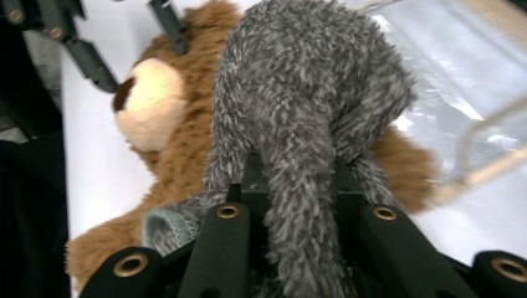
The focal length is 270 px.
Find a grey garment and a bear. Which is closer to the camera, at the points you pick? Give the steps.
Grey garment: pixel (311, 124), depth ≈ 8.1 cm
Bear: pixel (168, 112), depth ≈ 17.7 cm
Comparison: 8.1 < 17.7
Closer to the camera: grey garment
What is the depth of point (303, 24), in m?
0.095
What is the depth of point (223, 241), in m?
0.060
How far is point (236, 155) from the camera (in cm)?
9.9
